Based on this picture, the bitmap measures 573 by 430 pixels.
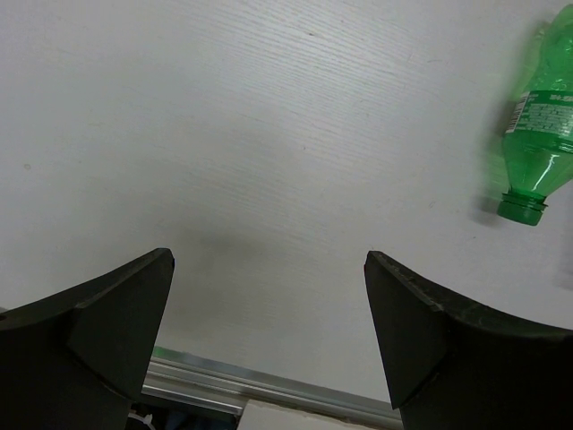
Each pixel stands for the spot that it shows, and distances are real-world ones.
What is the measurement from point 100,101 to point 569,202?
405mm

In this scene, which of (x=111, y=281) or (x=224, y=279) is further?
(x=224, y=279)

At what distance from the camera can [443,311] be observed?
8.2 centimetres

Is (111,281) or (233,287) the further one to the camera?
(233,287)

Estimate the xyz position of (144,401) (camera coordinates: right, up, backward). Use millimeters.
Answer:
(-128, -173, -329)

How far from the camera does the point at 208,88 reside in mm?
269

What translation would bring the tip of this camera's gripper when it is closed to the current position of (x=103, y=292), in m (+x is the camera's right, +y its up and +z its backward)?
(-0.043, -0.003, 0.054)

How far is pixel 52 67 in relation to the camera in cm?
25.9

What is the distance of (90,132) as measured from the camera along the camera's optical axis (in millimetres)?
272

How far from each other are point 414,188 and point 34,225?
0.32m

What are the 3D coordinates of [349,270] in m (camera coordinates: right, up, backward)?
(0.062, -0.046, -0.314)

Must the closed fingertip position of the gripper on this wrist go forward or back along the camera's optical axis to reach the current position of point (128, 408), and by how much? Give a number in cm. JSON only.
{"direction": "back", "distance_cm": 3.9}

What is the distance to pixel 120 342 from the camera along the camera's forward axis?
0.10 meters

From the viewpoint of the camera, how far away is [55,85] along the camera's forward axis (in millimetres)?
262

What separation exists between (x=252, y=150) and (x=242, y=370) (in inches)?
8.30

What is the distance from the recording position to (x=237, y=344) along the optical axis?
0.33 metres

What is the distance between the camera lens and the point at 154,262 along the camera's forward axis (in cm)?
13.1

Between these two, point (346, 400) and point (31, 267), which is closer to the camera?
point (31, 267)

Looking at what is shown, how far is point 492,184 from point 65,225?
0.36m

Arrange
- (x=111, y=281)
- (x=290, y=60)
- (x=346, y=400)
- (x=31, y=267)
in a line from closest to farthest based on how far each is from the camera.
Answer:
(x=111, y=281)
(x=290, y=60)
(x=31, y=267)
(x=346, y=400)

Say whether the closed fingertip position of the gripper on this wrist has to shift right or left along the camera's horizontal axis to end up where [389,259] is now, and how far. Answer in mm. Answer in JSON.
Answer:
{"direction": "right", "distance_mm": 46}

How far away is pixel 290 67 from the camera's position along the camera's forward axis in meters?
0.27

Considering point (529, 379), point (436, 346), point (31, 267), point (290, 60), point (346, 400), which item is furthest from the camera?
point (346, 400)

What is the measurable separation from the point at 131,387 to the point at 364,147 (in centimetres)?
24.0

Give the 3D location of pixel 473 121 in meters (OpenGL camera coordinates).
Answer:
(0.160, 0.080, -0.288)

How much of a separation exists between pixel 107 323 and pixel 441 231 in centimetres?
28.7

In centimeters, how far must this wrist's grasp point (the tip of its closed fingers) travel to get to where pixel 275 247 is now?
15.5
